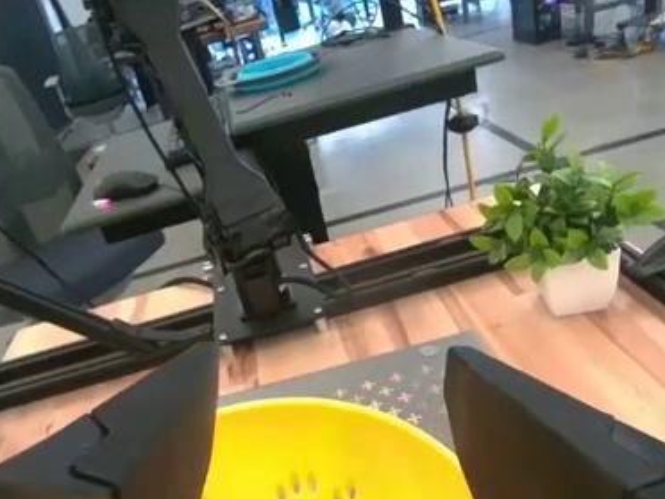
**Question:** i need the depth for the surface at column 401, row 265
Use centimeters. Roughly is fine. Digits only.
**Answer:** 70

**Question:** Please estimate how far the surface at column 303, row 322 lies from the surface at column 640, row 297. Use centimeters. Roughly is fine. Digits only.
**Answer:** 33

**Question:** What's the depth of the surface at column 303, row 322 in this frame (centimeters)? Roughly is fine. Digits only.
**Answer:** 63

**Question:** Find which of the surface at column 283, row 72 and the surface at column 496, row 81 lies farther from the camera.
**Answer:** surface at column 496, row 81

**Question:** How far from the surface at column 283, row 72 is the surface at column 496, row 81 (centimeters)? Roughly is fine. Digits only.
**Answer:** 353

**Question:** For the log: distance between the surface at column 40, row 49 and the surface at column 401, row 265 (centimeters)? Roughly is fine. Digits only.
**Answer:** 531

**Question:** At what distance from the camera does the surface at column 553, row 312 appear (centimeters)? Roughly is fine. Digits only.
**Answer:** 58

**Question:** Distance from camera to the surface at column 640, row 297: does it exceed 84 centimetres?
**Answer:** No.

